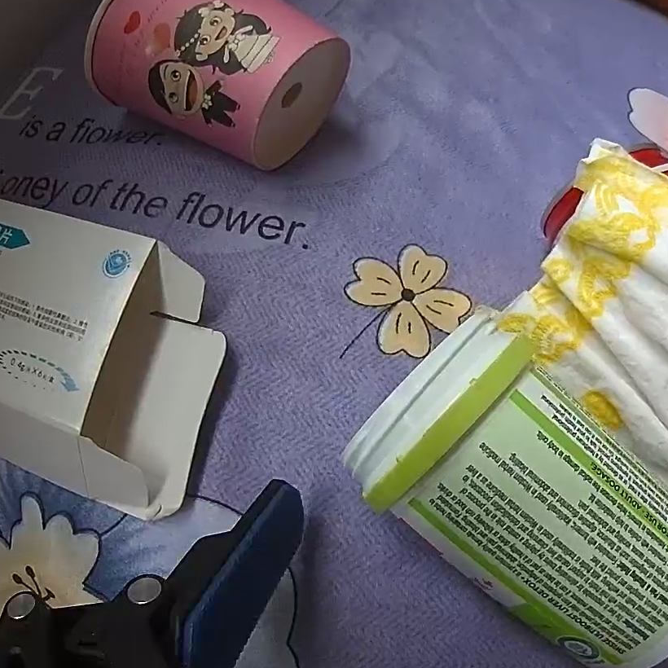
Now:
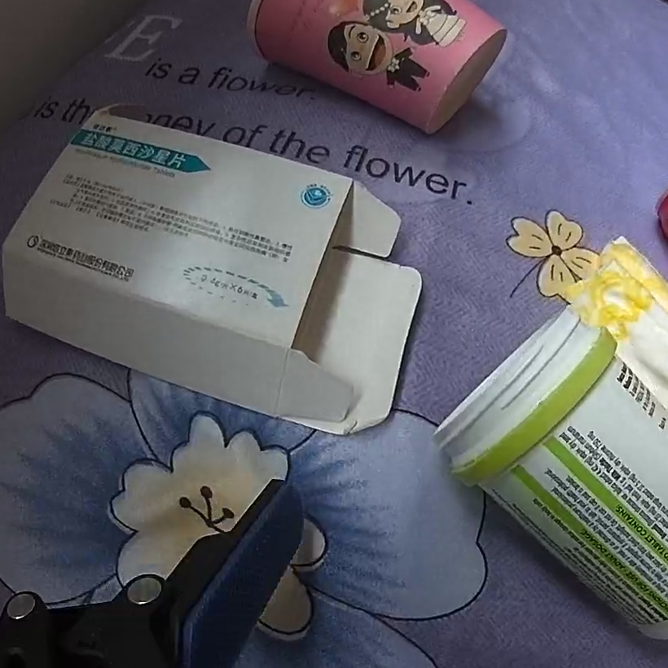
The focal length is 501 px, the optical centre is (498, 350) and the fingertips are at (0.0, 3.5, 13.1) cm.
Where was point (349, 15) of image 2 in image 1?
[161, 53]
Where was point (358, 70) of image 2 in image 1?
[179, 111]
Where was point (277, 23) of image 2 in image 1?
[107, 71]
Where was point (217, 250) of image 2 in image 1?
[24, 331]
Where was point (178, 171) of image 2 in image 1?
[4, 247]
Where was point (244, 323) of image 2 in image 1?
[42, 409]
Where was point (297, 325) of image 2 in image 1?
[86, 410]
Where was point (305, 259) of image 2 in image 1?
[97, 337]
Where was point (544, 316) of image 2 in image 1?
[380, 377]
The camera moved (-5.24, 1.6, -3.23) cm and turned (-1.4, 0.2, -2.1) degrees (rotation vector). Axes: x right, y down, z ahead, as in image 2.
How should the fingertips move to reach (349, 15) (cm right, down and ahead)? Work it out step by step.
In image 1: (161, 53)
Lens distortion: too large to triangulate
Estimated depth ~ 14.2 cm
Right of the camera ~ -5.3 cm
Down from the camera ~ -11.8 cm
From the fingertips = (right, down, depth) - fingertips = (-5.3, -11.8, 14.2) - (0.0, 3.5, 13.1) = (-5.3, -15.3, 1.1) cm
Between the fingers? no
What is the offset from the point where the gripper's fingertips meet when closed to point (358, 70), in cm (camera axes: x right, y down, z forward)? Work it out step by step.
In image 1: (179, 111)
Lens distortion: too large to triangulate
Estimated depth ~ 15.8 cm
Right of the camera ~ -5.1 cm
Down from the camera ~ -10.3 cm
From the fingertips = (right, down, depth) - fingertips = (-5.1, -10.3, 15.8) - (0.0, 3.5, 13.1) = (-5.1, -13.8, 2.7) cm
Between the fingers? no
